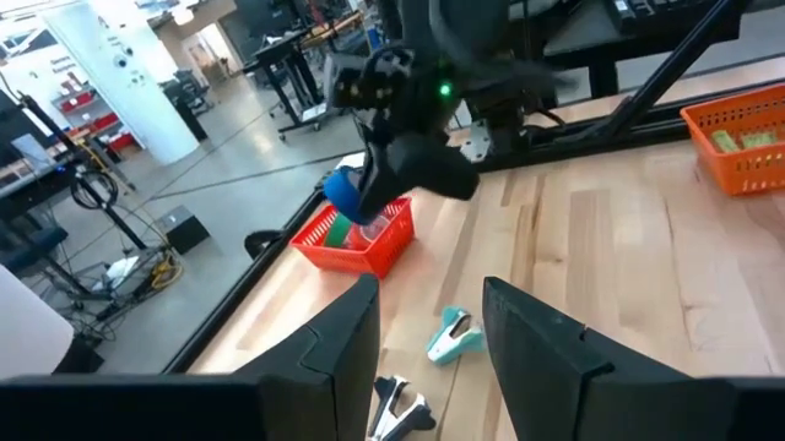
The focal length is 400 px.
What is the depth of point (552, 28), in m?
0.842
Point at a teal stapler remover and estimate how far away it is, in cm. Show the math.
Position in the image: (459, 338)
Edges: (442, 312), (459, 355)
Size in pixels = sqrt((459 - 442)**2 + (355 - 312)**2) = 46 px
Actual size ~ 4.4 cm
Depth = focal length * actual size / size in pixels = 400 * 4.4 / 46 = 38.3 cm
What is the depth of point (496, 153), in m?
0.599
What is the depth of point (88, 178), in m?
2.862
